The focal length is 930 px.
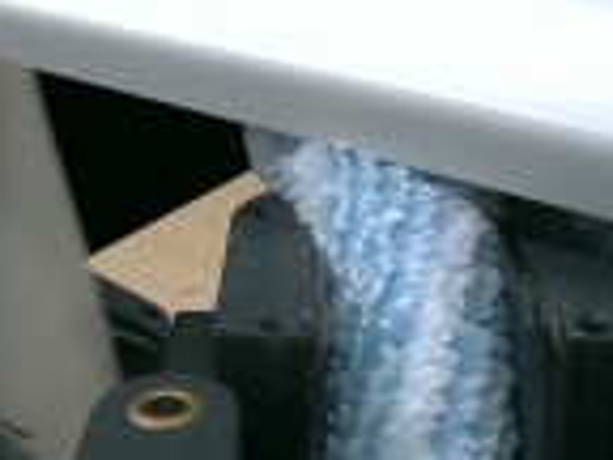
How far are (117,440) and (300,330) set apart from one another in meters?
0.017

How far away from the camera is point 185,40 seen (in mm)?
113

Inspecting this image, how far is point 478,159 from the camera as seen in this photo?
8.4cm

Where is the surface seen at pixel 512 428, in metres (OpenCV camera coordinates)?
(0.019, 0.018, 0.084)

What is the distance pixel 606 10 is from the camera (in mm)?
83

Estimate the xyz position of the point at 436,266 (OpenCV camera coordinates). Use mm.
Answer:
(12, 3, 88)

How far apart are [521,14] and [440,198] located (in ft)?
0.062

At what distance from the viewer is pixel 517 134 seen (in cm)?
8.1

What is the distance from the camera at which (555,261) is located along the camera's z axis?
0.277ft

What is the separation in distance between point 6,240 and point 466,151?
113mm

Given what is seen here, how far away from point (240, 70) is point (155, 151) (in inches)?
57.96

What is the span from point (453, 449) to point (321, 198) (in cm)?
2.8

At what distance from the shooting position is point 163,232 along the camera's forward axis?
2.333ft

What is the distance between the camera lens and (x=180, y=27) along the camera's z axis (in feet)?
0.372

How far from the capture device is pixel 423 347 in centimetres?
8.5

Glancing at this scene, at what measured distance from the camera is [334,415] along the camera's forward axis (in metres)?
0.085

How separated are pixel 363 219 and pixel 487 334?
0.016 metres

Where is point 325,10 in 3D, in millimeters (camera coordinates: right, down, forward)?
(2, -21, 90)
